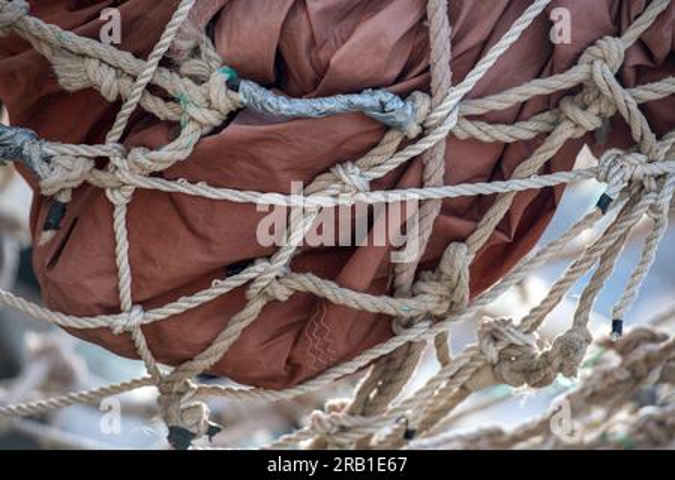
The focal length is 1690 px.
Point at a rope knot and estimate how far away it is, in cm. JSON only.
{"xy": [185, 414], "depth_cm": 217.1}
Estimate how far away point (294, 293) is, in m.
2.103
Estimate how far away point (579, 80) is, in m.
2.017
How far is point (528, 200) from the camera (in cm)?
209.3
